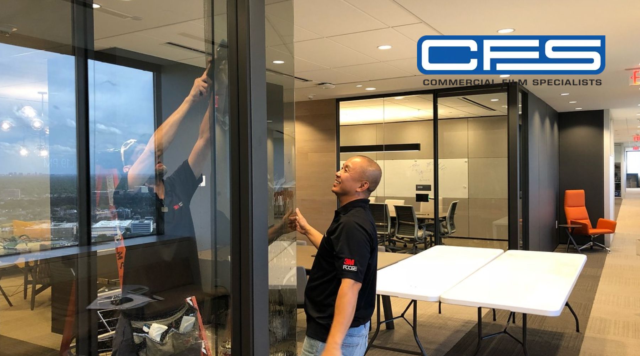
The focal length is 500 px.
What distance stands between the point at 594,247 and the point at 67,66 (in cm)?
1120

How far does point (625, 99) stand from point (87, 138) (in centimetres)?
1013

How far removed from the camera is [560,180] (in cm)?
1095

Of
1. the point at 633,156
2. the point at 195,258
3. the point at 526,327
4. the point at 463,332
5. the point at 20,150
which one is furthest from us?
the point at 633,156

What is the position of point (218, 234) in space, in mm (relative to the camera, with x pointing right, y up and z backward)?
(-322, -181, -1604)

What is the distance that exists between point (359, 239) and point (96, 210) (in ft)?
3.84

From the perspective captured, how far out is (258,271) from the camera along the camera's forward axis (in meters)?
1.65

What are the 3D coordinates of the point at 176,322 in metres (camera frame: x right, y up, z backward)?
(-0.41, -0.42, -1.45)

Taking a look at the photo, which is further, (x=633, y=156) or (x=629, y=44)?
(x=633, y=156)

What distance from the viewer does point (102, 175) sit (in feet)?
3.95

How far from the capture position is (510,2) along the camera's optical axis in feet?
12.4

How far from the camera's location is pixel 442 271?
13.1 feet

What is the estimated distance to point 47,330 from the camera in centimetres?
109

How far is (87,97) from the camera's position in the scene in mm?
1165

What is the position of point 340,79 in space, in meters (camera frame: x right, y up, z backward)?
(0.28, 1.35, -6.95)

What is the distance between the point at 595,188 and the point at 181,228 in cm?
1106

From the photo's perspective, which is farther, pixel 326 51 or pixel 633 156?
pixel 633 156

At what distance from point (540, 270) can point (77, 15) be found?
388 centimetres

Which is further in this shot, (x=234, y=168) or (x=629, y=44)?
(x=629, y=44)

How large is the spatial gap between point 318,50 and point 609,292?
4.82m

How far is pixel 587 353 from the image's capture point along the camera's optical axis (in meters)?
4.25

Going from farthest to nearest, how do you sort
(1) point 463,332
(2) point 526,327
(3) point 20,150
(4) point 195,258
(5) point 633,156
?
1. (5) point 633,156
2. (1) point 463,332
3. (2) point 526,327
4. (4) point 195,258
5. (3) point 20,150

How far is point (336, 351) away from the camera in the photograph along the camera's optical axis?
199 centimetres
